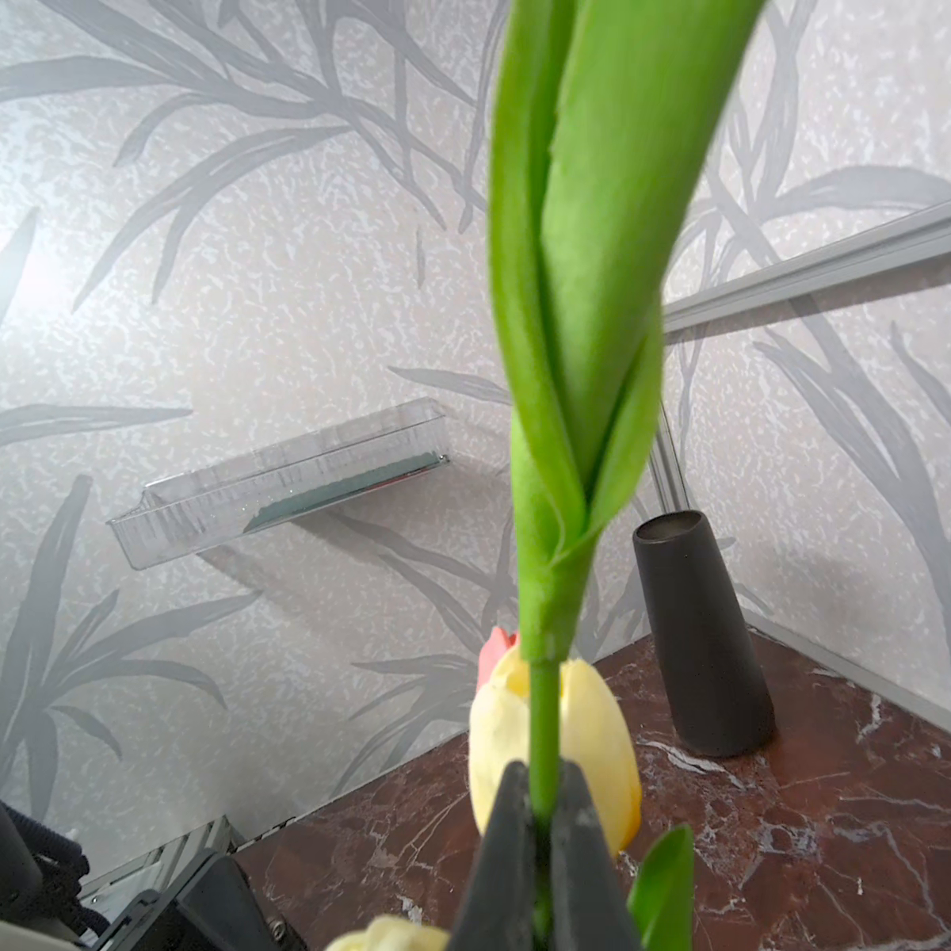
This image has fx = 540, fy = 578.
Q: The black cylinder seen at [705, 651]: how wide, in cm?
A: About 8.7 cm.
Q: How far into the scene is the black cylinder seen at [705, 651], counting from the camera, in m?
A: About 0.497 m.
